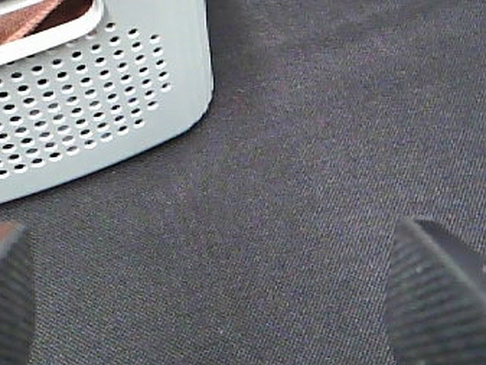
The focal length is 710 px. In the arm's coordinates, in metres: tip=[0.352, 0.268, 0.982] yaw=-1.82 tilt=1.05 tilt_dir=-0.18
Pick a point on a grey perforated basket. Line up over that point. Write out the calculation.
Grey perforated basket: pixel (38, 116)
Spot straight below the gripper: below the picture
Error right in the picture ≈ -0.107 m
Error up in the picture ≈ 0.172 m
Picture right, in the arm's axes = (cos(yaw), sin(yaw)) = (cos(-1.82), sin(-1.82)) = (-0.247, -0.969)
Picture up, in the arm's axes = (-sin(yaw), cos(yaw)) = (0.969, -0.247)
Move = error right × picture right + error up × picture up = -0.107 × (-0.247, -0.969) + 0.172 × (0.969, -0.247) = (0.193, 0.061) m
Target = tip + move = (0.352, 0.268) + (0.193, 0.061) = (0.545, 0.329) m
Length of the move = √(0.193² + 0.061²) = 0.202 m
Already lined up (within 0.02 m)? 0.202 ≥ 0.02, so no
